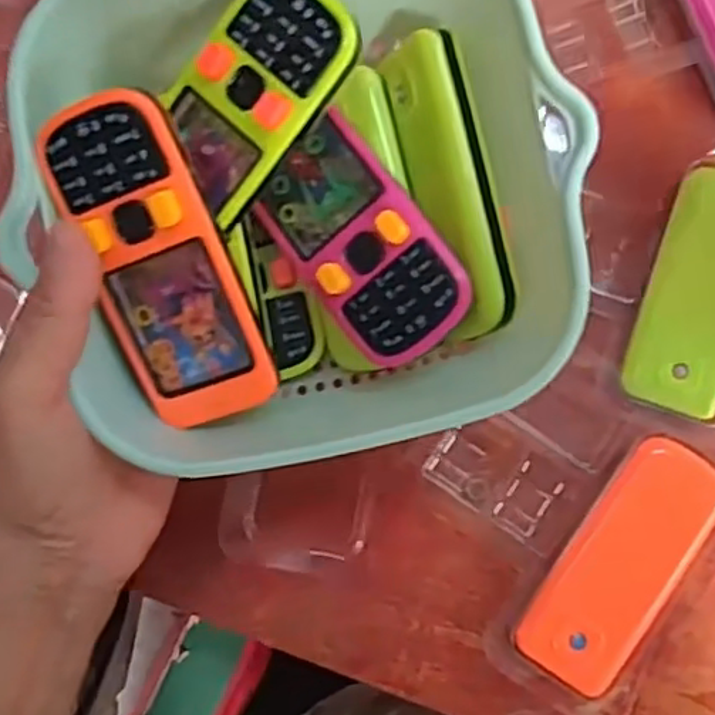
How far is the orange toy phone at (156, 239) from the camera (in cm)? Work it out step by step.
Edge pixels: (84, 98), (227, 418)
True size across the view: about 10.9 cm
Size in pixels = sqrt((227 - 84)^2 + (418 - 98)^2) = 350 px
Focal length: about 840 px
Distance = focal length * true size / size in pixels = 840 * 10.9 / 350 = 26.2 cm
